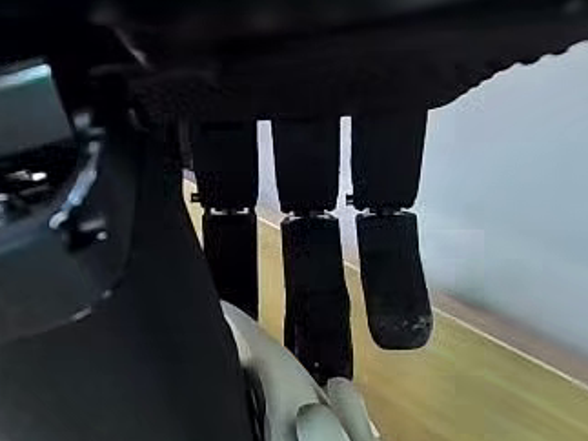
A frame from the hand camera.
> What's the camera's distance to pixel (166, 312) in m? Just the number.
0.062
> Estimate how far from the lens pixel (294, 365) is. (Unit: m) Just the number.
0.100
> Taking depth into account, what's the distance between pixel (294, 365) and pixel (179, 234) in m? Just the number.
0.046
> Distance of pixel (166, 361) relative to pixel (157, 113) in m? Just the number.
0.029
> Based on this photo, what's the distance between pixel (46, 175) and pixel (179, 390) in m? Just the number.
0.029
